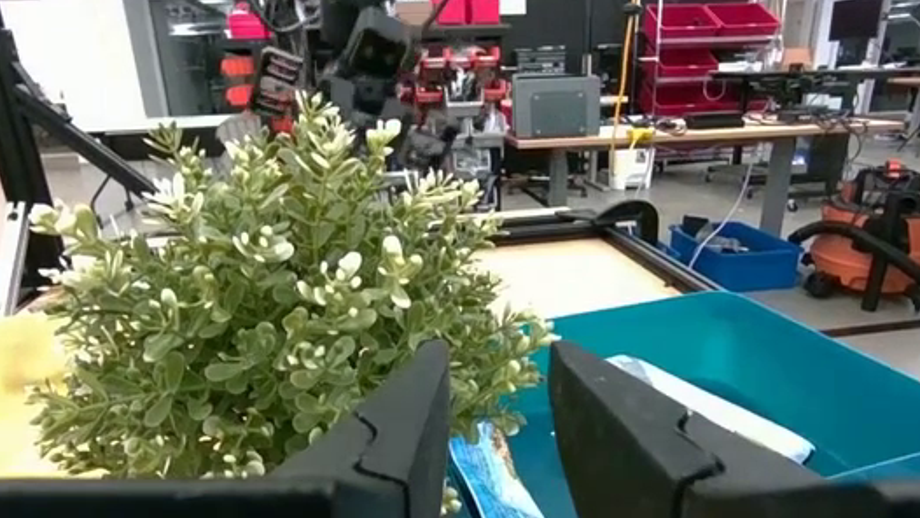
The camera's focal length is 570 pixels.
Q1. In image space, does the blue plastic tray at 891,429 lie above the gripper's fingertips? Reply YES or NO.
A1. NO

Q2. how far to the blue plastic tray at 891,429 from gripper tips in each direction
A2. right 9.2 inches; down 5.4 inches; forward 6.3 inches

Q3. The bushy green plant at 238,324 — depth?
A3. approx. 6.6 inches

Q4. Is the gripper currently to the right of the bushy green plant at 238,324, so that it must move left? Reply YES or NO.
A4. YES

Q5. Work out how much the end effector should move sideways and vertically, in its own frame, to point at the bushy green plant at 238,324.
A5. left 2.8 inches; down 0.8 inches

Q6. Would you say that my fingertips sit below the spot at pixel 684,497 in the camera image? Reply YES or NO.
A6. NO

